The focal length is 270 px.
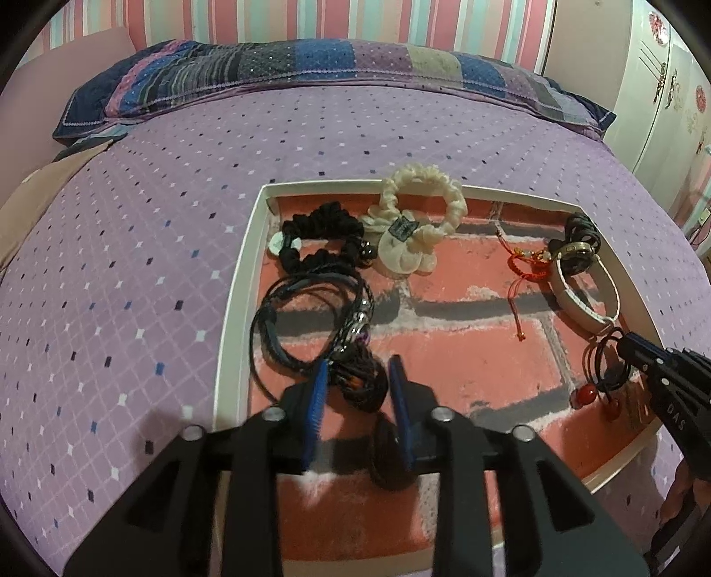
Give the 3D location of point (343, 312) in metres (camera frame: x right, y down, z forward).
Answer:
(-0.008, 0.013, 0.168)

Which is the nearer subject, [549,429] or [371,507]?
[371,507]

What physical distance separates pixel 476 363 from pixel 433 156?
0.264 meters

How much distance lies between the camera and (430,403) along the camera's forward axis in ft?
0.273

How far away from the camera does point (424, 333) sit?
162 millimetres

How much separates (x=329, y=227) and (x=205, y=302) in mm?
103

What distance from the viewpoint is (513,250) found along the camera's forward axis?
0.697 feet

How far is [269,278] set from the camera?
180mm

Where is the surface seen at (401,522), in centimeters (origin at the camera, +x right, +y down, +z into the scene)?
(2.2, 11.3, 9.7)

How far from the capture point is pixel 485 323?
0.551 feet

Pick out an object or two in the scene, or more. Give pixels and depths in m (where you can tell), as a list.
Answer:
- tray (240,284): 0.144 m
- black braided band (360,384)

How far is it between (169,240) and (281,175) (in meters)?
0.134

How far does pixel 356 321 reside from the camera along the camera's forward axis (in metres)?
0.149

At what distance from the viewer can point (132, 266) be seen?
18.6cm

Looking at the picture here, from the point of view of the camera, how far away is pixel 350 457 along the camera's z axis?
118mm

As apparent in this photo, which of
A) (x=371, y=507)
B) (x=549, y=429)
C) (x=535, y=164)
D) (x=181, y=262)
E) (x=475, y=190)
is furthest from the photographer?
(x=535, y=164)

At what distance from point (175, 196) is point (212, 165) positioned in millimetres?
72

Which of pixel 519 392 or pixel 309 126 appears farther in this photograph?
pixel 309 126
